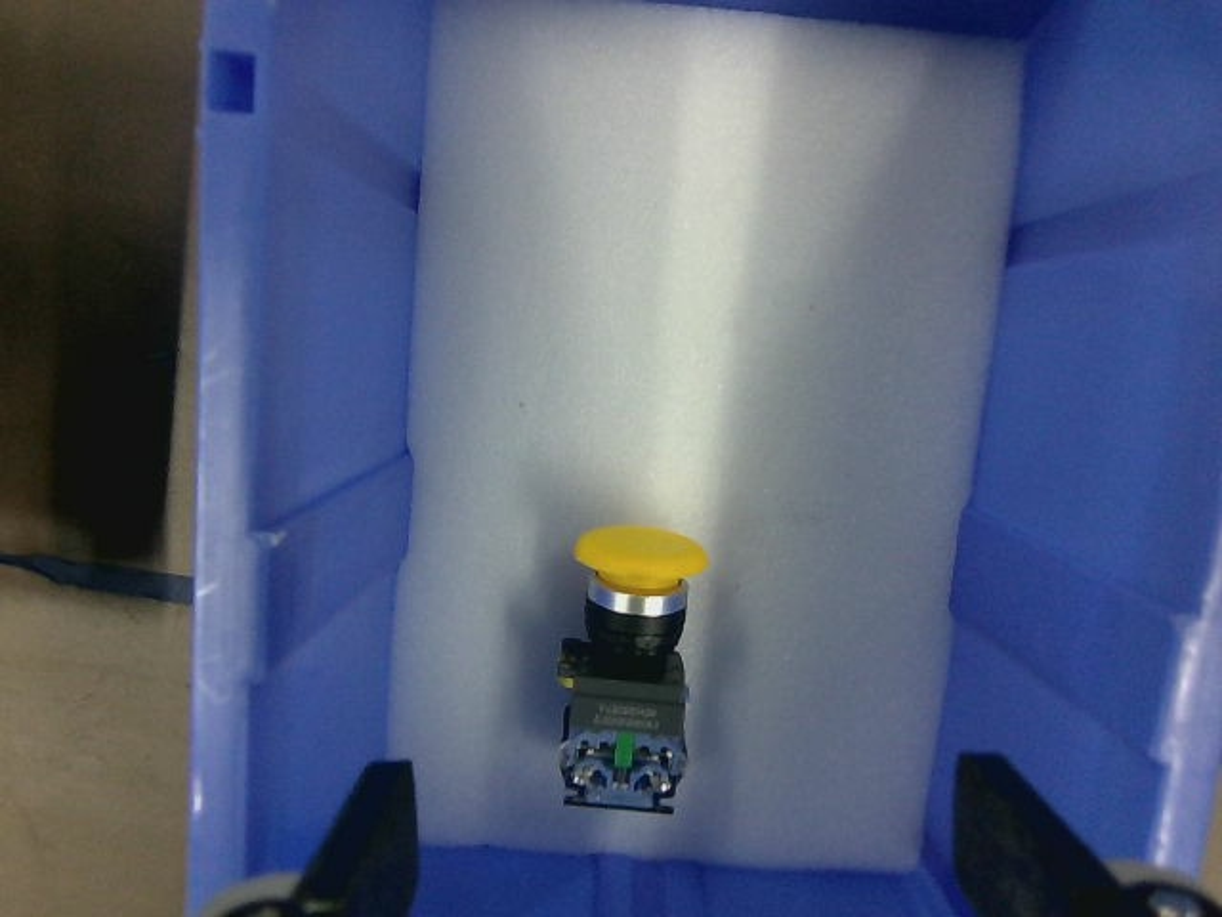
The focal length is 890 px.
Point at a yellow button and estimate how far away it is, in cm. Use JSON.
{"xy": [634, 558], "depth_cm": 25.2}
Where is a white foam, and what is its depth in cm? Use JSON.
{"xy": [715, 230], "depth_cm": 26.3}
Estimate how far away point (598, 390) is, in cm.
27.0
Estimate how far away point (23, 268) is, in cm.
29.5
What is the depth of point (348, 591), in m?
0.23
